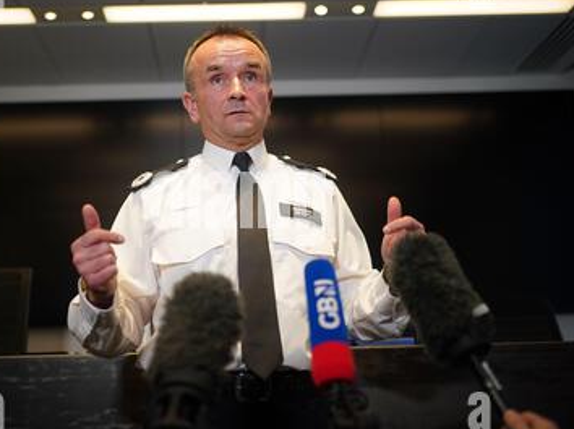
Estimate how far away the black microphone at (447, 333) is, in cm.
61.3
